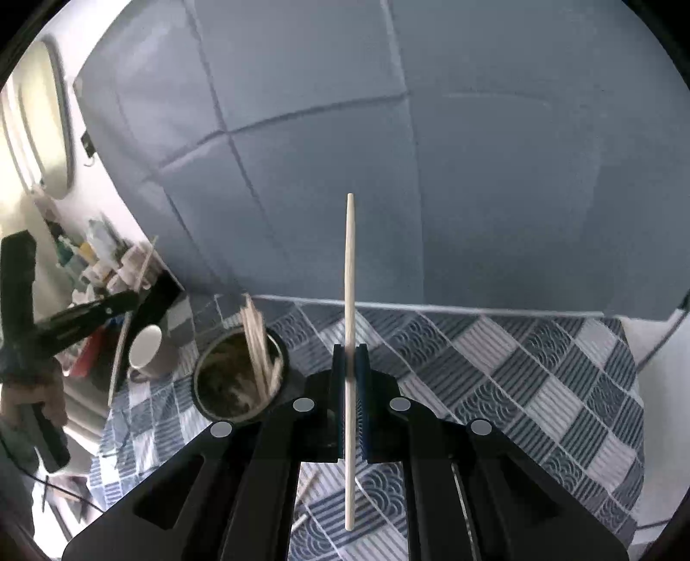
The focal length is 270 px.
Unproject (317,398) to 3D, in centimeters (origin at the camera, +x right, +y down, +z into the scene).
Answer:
(-0.9, 3.8, 8.4)

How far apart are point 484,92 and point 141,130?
1.507 feet

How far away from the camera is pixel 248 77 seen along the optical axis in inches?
7.93

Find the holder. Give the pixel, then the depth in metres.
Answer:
(239, 376), 0.267 metres

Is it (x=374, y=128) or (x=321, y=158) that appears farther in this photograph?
(x=321, y=158)

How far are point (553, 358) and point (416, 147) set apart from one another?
1.136ft

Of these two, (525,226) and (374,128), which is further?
(525,226)

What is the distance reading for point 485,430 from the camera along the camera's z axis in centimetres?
6.4

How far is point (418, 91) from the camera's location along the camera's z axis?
7.22 inches

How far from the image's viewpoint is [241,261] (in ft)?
1.46

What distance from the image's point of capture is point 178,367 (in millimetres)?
432

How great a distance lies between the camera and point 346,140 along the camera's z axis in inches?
9.44

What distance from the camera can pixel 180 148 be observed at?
0.934 ft

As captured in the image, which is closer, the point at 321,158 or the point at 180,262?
the point at 321,158

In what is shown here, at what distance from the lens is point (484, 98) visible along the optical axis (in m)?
0.17

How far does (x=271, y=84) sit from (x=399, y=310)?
1.198ft

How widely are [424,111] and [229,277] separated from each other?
1.470 feet

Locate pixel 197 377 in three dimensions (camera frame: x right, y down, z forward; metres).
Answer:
(-0.145, 0.090, 0.223)

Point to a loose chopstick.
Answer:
[299,522]
